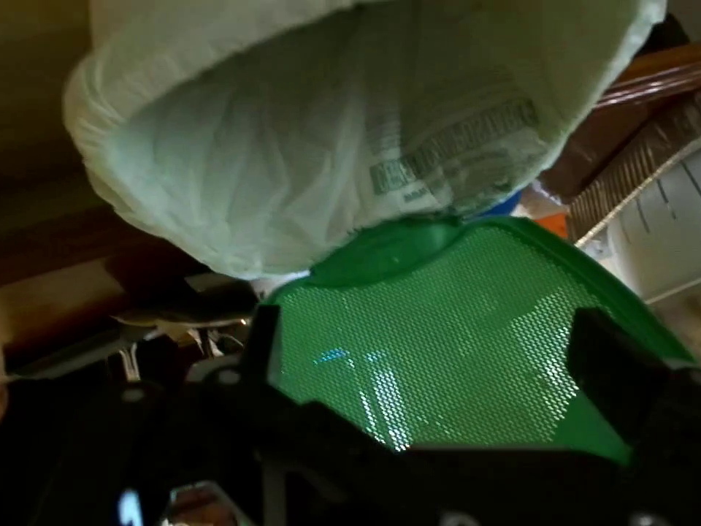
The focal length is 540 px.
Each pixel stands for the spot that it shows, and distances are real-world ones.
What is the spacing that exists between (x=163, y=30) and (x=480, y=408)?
0.268m

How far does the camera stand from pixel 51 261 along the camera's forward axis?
40.9 centimetres

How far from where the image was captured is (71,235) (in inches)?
16.22

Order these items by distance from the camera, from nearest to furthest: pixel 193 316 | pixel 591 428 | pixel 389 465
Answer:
1. pixel 389 465
2. pixel 591 428
3. pixel 193 316

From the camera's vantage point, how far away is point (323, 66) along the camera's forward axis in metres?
0.343

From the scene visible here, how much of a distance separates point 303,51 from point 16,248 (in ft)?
0.877

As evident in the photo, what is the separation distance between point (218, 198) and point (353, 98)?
0.349 feet

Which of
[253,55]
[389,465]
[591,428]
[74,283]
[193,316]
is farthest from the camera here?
[193,316]

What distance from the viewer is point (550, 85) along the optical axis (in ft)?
1.023

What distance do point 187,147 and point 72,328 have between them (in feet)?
1.096

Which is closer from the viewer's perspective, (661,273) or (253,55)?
(253,55)

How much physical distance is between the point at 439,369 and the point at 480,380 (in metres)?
0.026

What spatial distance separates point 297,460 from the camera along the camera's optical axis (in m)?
0.086

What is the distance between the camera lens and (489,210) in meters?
0.398

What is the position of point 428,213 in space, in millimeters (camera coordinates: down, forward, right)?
(-33, 361, 52)

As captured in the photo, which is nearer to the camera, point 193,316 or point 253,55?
point 253,55

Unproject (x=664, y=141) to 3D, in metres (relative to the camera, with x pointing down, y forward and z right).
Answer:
(-0.112, 0.510, 0.288)

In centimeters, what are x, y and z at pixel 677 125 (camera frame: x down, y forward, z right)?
(-12.4, 50.0, 29.4)

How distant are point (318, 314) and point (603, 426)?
182mm

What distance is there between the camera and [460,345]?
0.351 metres

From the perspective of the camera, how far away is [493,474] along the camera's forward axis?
0.090 m

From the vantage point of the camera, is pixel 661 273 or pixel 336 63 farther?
pixel 661 273

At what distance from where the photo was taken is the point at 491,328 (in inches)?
13.92
